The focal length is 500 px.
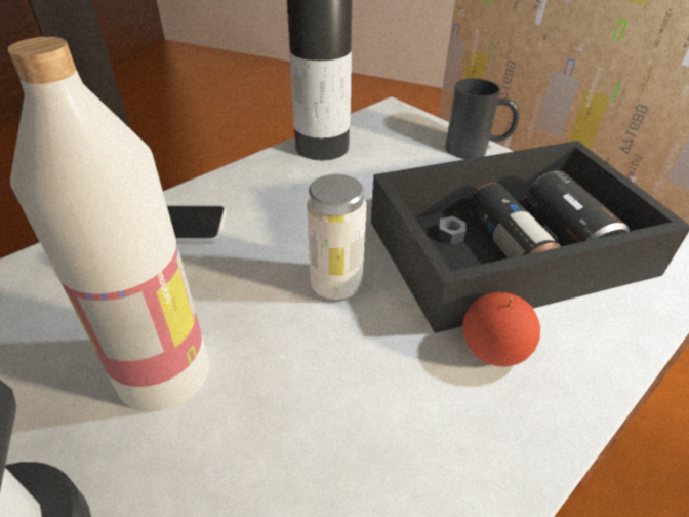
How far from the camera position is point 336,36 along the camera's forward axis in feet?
2.20

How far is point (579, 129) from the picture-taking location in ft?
2.96

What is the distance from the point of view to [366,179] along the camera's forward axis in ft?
2.47

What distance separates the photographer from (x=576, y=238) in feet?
1.91

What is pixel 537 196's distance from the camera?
638 millimetres

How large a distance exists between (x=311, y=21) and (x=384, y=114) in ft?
0.94

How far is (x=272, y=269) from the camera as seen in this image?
0.60m

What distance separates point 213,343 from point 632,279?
1.570 feet

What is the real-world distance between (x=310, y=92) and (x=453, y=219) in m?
0.27

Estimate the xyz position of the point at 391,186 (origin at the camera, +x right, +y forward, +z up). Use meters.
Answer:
(0.056, 0.606, 0.087)

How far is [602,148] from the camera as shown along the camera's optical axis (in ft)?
2.91

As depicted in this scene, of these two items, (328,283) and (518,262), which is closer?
(518,262)

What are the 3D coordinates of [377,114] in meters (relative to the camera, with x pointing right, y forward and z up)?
(0.060, 0.910, 0.260)

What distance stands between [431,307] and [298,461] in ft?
0.67

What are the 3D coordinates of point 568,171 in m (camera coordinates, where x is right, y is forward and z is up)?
(0.313, 0.705, 0.121)

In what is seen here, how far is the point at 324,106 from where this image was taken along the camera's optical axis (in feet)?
2.39

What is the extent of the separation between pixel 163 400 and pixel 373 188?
34.5cm

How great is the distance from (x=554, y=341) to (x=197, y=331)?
0.36 meters

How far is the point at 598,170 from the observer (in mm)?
652
